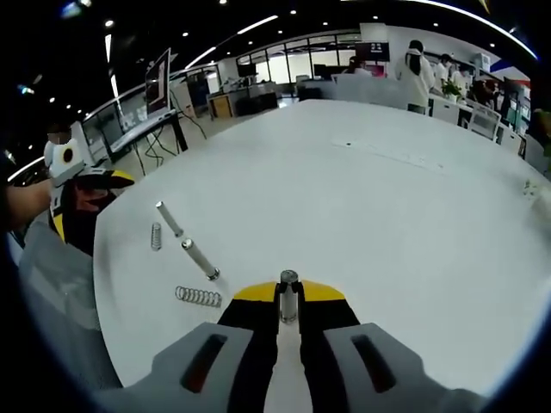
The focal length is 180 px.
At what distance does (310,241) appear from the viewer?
0.659 ft

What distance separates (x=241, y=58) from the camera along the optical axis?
454.0 cm

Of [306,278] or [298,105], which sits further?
[298,105]

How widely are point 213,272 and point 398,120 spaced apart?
735 mm

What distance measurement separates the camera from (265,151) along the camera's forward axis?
42.3 cm

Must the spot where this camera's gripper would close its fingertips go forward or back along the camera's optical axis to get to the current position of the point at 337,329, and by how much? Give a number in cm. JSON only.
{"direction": "back", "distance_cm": 7.1}

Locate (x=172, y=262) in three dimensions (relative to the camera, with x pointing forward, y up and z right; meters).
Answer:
(0.201, -0.077, -0.145)

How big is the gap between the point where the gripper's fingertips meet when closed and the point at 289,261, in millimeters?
59

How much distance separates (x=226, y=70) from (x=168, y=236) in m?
6.415

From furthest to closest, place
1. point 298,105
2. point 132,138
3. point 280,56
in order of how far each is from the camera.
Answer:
1. point 280,56
2. point 298,105
3. point 132,138

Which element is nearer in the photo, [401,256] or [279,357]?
[279,357]

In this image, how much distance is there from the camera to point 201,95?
4266 mm

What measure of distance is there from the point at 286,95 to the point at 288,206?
18.303 feet

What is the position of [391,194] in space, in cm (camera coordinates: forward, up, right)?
(23.7, 1.4, 16.2)

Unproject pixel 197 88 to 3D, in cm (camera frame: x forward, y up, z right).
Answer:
(411.7, 340.0, -247.6)

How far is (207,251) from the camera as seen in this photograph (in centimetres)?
21.0

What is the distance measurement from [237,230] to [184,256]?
0.081 metres

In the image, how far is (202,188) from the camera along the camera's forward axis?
1.097ft

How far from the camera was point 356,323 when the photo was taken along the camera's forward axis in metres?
0.059

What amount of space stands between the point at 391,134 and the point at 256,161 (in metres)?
0.381

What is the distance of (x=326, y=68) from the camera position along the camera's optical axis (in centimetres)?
364.9

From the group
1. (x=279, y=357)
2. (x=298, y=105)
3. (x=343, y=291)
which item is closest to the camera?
(x=279, y=357)

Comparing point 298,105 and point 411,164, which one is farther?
point 298,105

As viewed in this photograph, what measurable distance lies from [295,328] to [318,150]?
13.65 inches

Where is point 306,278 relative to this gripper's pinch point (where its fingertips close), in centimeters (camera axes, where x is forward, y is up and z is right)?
(4.1, -1.0, 1.9)

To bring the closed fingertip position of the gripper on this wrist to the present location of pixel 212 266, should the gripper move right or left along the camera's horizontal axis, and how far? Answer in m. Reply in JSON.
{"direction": "left", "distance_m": 0.078}

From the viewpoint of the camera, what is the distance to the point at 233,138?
561mm
